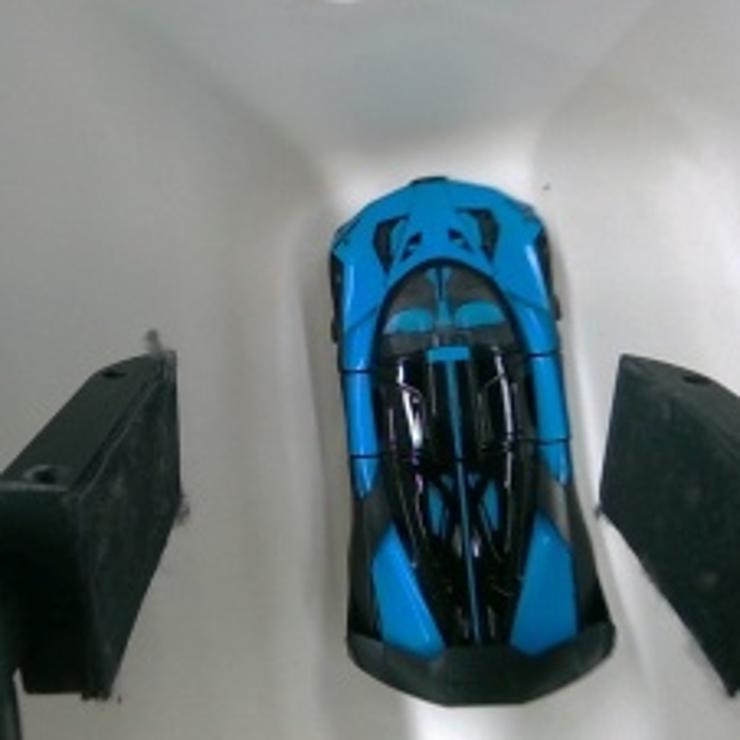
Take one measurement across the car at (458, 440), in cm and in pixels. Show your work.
Physical size ≈ 6.1 cm
Endpoints: (348, 446), (567, 435)
Apparent size = √((567 − 348)² + (446 − 435)²) = 219 px
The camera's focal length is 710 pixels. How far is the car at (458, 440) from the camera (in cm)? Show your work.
Distance from the camera = focal length × physical size ÷ apparent size = 710 × 6.1 ÷ 219 = 19.8 cm
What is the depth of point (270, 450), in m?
0.24
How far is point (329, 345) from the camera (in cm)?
24.4
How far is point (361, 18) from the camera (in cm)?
18.4
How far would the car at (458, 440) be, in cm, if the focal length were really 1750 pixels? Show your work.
Distance from the camera = focal length × physical size ÷ apparent size = 1750 × 6.1 ÷ 219 = 48.7 cm
